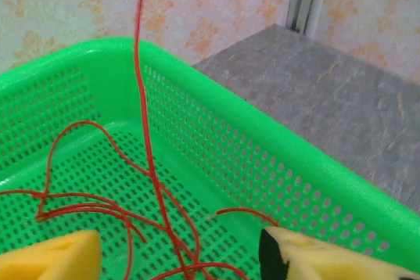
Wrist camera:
Input: Ignoring left-right and up-down, how far ahead of the fingers along the approach axis is the green basket seen at (240, 118)? Round it.
Output: 0.14 m
Input: How far is the green basket seen at (240, 118) displaced sideways from the gripper fingers? Round it.
Output: right by 0.05 m
